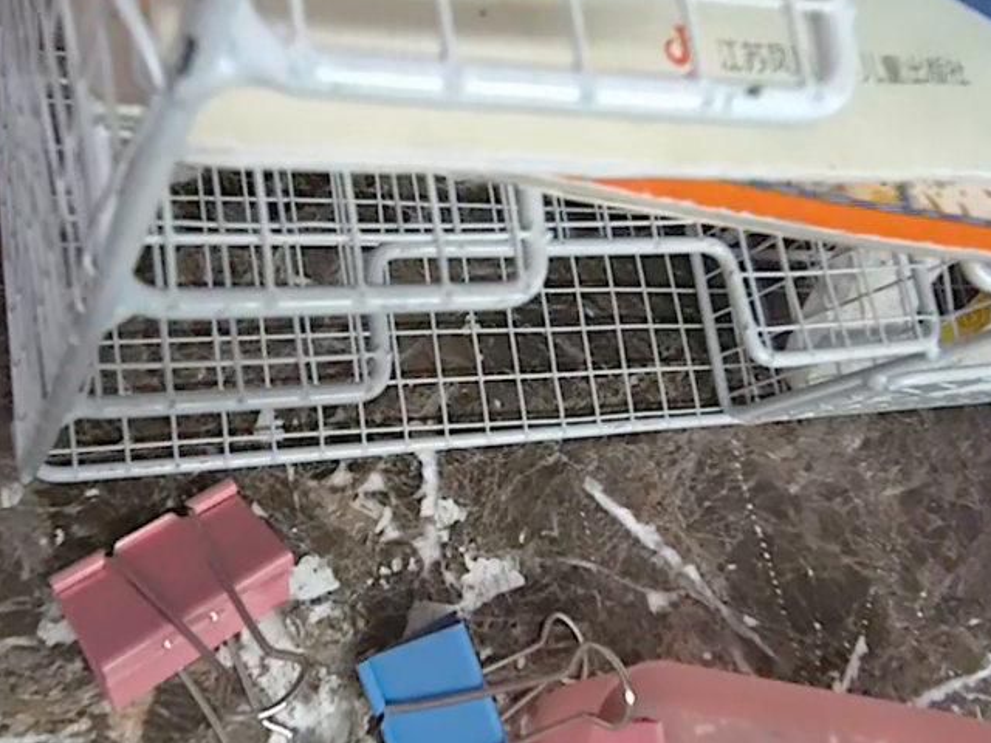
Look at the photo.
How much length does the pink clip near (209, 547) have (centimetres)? 5.0 cm
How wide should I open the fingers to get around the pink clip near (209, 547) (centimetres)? 3.4 cm
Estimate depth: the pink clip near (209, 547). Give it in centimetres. 25.3 cm
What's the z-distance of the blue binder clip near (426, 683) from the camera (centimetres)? 28.0 cm
